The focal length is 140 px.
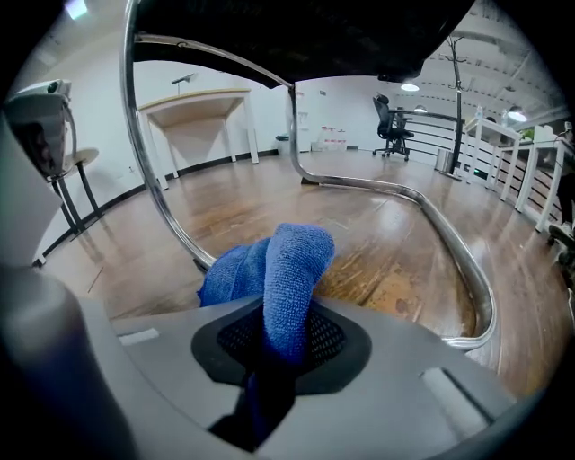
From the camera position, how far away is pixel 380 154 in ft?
6.719

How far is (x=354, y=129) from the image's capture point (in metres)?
3.137

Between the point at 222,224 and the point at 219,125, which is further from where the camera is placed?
the point at 219,125

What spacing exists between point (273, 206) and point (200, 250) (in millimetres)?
238

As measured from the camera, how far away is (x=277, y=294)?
3.09 inches

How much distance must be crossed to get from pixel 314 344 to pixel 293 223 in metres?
0.234

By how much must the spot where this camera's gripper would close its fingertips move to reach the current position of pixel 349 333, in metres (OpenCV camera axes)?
(0.037, -0.001, -0.054)

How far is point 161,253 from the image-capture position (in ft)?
0.767

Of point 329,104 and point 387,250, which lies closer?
point 387,250

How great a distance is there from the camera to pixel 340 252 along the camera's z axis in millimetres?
209

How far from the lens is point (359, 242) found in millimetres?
223

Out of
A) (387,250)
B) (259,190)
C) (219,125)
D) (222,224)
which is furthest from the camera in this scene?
(219,125)

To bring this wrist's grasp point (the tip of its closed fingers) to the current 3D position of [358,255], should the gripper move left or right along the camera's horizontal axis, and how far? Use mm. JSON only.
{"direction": "right", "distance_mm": 122}

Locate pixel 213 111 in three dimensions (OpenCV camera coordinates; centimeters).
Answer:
(-89.2, -141.2, 123.4)

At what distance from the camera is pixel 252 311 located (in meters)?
0.075

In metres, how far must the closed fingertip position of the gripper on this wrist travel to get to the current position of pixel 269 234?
0.166

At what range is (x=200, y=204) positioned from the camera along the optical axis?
45.6cm

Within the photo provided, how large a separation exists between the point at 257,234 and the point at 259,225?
0.119 feet

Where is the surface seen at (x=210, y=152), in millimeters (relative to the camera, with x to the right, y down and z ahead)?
(-1146, -1135, 1743)

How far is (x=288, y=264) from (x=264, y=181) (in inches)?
24.22

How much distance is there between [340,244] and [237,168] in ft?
4.098

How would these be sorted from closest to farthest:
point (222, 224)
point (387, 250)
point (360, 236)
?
1. point (387, 250)
2. point (360, 236)
3. point (222, 224)

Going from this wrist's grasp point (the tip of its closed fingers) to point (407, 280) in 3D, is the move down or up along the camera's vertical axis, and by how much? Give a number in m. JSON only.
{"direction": "down", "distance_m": 0.023}

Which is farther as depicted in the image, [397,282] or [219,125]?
[219,125]

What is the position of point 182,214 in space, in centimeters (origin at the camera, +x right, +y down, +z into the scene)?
(-35.7, -4.4, 39.9)

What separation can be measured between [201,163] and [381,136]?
3.046 meters

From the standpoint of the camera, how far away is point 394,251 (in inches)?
7.61
